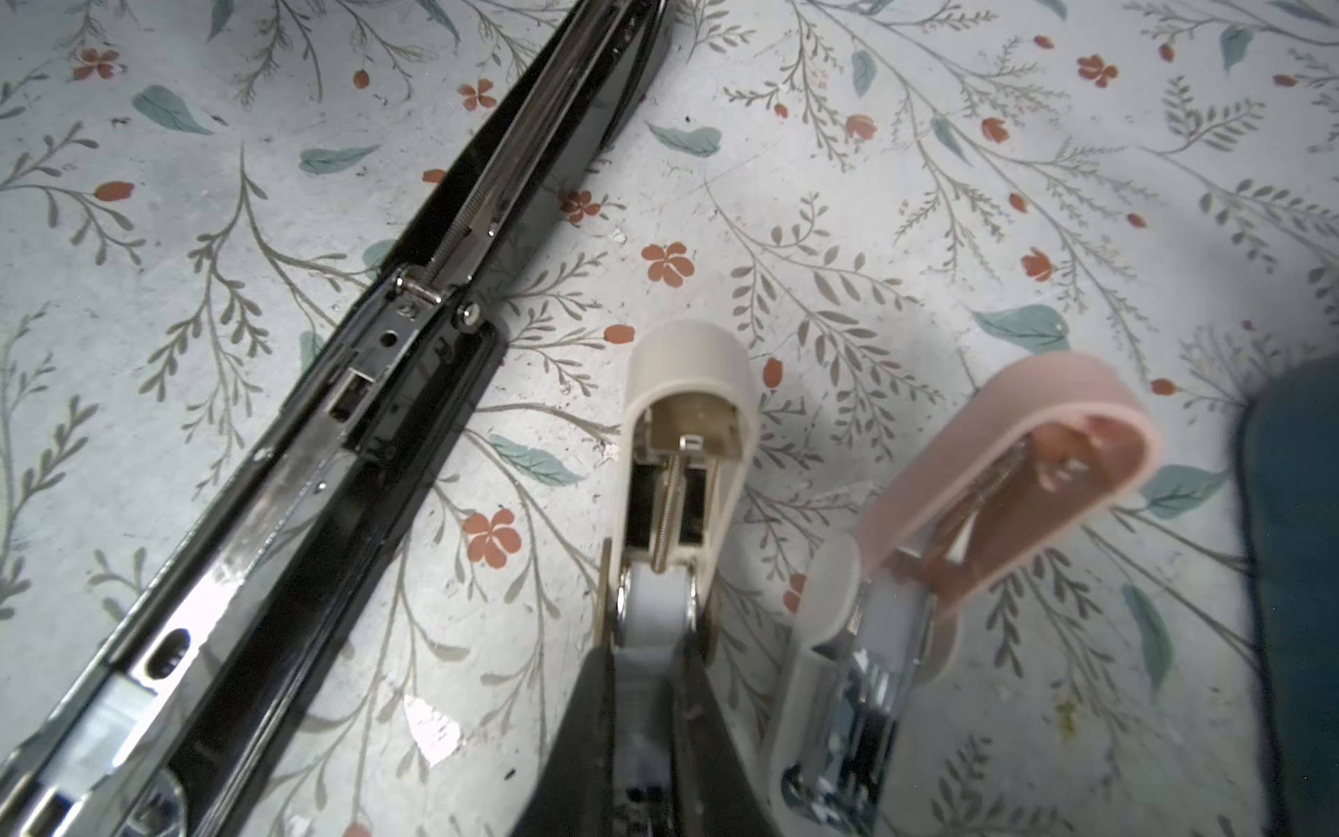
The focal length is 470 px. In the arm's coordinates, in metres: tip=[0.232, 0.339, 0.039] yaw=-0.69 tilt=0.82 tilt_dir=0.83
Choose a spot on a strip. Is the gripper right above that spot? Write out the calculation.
Strip: pixel (656, 605)
Where the gripper would land: (638, 673)
Offset right in the picture ~ 0.003 m
Offset up in the picture ~ 0.012 m
Picture right, in the arm's axes = (cos(yaw), sin(yaw)) = (cos(-0.69), sin(-0.69)) = (0.771, -0.637)
Picture up, in the arm's axes = (-sin(yaw), cos(yaw)) = (0.637, 0.771)
Move = offset right * picture right + offset up * picture up = 0.003 * (0.771, -0.637) + 0.012 * (0.637, 0.771) = (0.010, 0.007) m
Goal = tip + move = (0.232, 0.339) + (0.010, 0.007) = (0.242, 0.346) m
Distance to move = sqrt(0.010**2 + 0.007**2) = 0.012 m
Lined up (within 0.02 m)? 0.012 < 0.02, so yes
